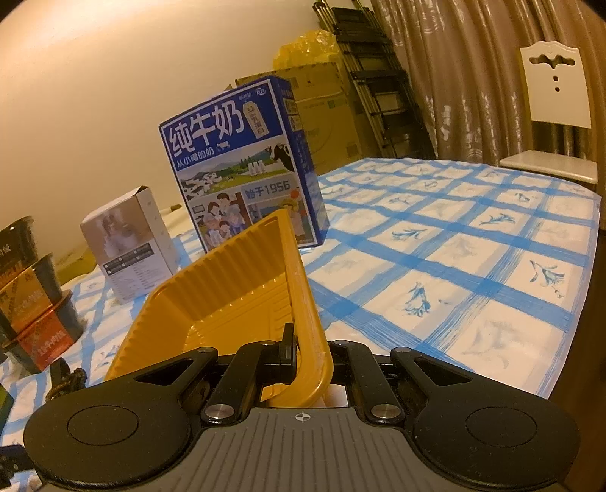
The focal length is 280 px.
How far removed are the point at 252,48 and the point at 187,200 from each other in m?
1.197

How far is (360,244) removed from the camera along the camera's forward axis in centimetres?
41.7

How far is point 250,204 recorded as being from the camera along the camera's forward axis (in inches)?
17.68

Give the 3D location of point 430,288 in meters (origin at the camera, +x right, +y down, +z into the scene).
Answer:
(0.136, 0.029, 0.279)

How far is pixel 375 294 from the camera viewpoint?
0.303 m

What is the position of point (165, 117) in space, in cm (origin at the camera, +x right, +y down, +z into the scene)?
(-62.6, -66.1, 106.8)

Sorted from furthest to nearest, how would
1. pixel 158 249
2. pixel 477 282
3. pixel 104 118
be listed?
pixel 104 118 → pixel 158 249 → pixel 477 282

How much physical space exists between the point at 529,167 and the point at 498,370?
3.058 ft

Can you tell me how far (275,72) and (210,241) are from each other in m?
0.624

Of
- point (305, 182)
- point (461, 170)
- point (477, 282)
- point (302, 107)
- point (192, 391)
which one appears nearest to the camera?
point (192, 391)

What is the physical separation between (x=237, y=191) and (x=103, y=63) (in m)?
1.219

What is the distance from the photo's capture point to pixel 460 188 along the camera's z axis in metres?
0.511

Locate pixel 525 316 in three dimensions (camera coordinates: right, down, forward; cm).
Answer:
(20.4, 5.0, 19.6)

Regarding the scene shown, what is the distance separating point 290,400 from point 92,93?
4.822ft

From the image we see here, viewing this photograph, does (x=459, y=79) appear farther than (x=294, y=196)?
Yes

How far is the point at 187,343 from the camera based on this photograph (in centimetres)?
29.0

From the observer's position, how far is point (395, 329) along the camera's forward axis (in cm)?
24.6

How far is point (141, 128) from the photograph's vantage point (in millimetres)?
1029

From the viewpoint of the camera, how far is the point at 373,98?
134.4 cm

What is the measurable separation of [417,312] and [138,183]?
4.155ft

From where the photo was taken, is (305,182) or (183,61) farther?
(183,61)

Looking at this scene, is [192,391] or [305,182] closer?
[192,391]

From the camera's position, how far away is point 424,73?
1323mm
